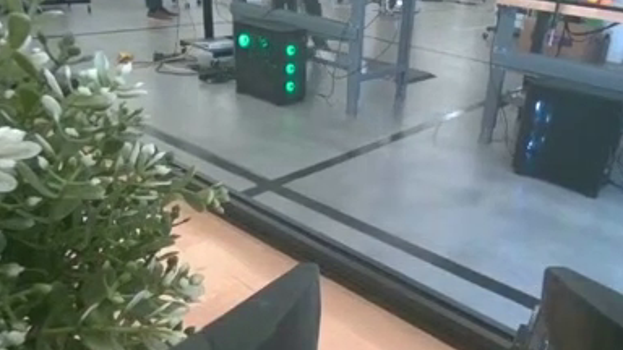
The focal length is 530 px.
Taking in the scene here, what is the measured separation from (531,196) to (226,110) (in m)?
1.910

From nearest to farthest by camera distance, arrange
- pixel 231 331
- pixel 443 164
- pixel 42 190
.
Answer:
1. pixel 231 331
2. pixel 42 190
3. pixel 443 164

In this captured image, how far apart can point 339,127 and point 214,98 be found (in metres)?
0.915

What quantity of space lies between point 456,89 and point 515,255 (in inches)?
84.50

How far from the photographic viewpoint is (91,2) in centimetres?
497.1

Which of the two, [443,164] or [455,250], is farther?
[443,164]

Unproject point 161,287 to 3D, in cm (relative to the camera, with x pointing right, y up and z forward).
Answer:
(-4.4, -3.4, 16.1)

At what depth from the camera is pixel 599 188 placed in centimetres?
236.8

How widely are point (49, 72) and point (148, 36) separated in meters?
4.637

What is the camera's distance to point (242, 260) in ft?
1.340

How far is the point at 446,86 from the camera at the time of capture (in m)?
3.883

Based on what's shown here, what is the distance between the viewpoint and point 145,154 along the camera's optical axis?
16.7 cm

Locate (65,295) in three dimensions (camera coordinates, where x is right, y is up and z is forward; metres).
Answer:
(-0.066, -0.033, 0.149)

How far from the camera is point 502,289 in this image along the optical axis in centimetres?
174.5

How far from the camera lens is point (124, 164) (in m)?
0.166

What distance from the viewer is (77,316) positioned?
14.6cm

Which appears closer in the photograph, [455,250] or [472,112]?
[455,250]

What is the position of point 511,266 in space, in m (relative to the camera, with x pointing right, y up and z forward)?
(0.755, -0.344, 1.880)

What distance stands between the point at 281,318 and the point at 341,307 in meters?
0.280

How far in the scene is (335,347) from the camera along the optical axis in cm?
31.8

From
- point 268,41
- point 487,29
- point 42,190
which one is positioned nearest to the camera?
point 42,190

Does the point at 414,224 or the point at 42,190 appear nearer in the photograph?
the point at 42,190

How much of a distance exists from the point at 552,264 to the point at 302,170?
1.254 m
